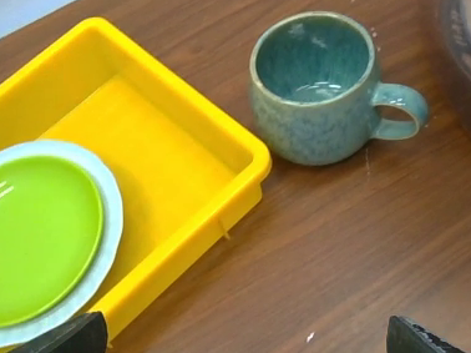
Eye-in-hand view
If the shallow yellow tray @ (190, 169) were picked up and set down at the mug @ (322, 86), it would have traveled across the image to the right.
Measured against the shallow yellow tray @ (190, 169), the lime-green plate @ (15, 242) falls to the left in the image.
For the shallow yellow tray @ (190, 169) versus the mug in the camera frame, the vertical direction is down.
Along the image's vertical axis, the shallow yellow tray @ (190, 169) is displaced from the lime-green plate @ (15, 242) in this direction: up.
